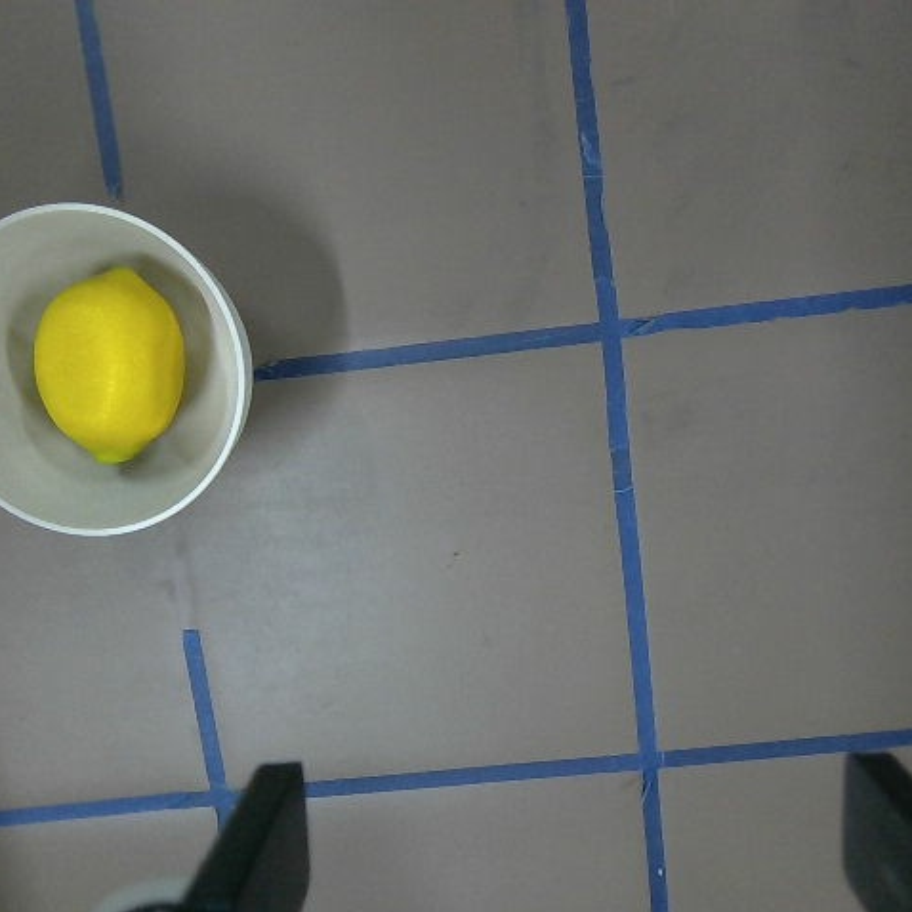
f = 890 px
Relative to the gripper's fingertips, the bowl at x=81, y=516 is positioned 21.5 centimeters to the left, 0.1 centimeters up and 26.5 centimeters forward.
